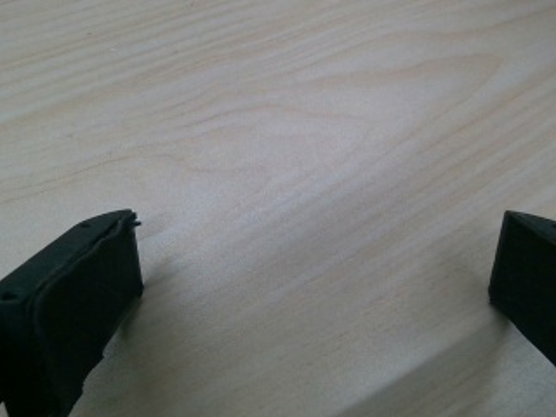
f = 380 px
Find the distance between the spot at pixel (x=158, y=320) and the camera.

Looks like 0.094 metres.

Find the distance between the spot at pixel (x=91, y=226) and the camera.

Looks like 0.079 metres.

Find the distance between the spot at pixel (x=318, y=296) and the camera.

Looks like 0.097 metres.

Find the distance between the spot at pixel (x=337, y=211) and the camera.

Looks like 0.107 metres.

